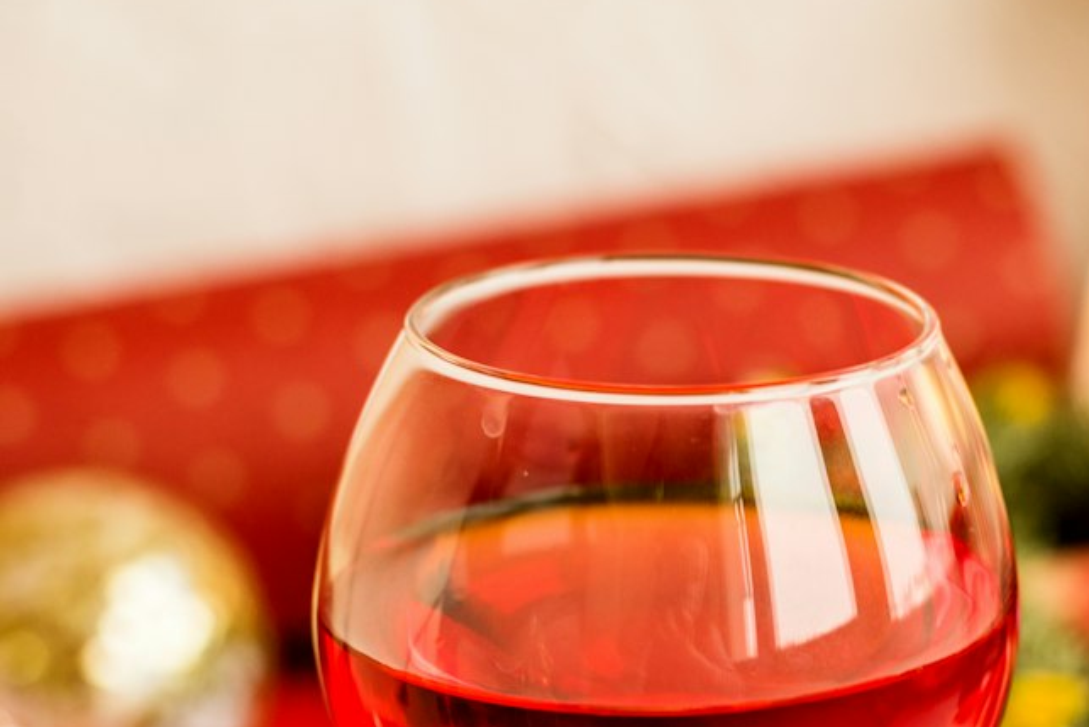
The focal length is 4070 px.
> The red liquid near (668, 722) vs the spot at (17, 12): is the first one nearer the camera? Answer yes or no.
yes
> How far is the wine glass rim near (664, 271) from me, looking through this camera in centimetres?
54.5 cm
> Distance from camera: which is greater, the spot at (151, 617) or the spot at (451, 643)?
the spot at (151, 617)
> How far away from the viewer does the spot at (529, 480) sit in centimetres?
50.6 cm
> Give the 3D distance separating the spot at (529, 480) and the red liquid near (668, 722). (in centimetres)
3.8 cm
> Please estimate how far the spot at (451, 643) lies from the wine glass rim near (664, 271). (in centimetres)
6.9 cm
